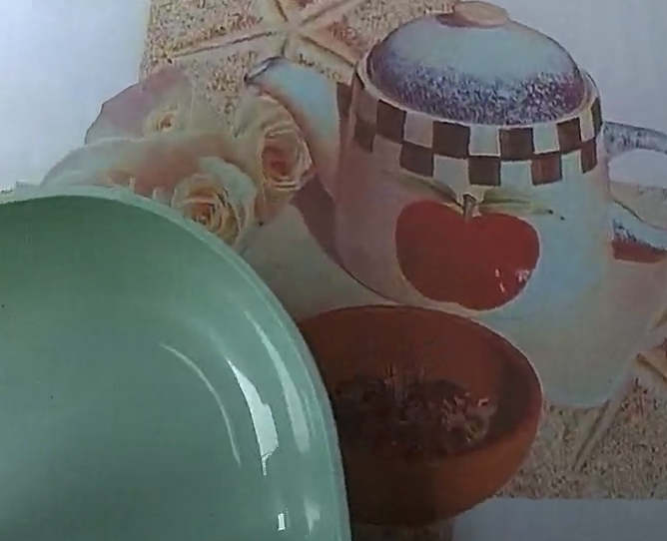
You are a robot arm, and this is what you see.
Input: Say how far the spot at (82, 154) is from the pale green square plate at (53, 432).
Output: Just about 2.8 inches.
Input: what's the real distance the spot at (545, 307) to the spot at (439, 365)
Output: Best guess: 1.1 inches.
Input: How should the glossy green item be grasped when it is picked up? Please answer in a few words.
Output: Grip it gently by the rim.
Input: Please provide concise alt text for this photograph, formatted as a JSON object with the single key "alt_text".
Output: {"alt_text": "A glossy pale green dish in front of a printed picture of a teapot, pale roses and a reddish-brown bowl."}
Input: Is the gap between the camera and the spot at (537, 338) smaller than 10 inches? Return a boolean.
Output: true
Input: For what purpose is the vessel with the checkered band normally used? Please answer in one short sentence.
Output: A teapot is normally used for brewing and serving tea.
